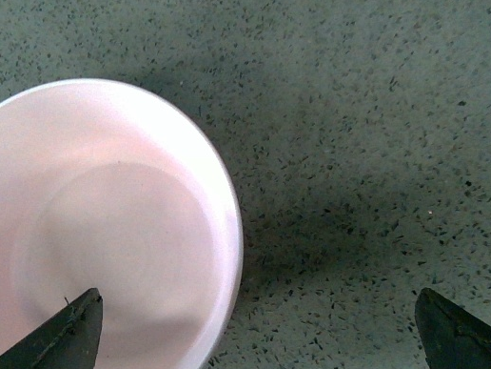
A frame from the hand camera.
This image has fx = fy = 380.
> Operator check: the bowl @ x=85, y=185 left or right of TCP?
left
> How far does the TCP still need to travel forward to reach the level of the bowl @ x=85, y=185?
approx. 3.0 in
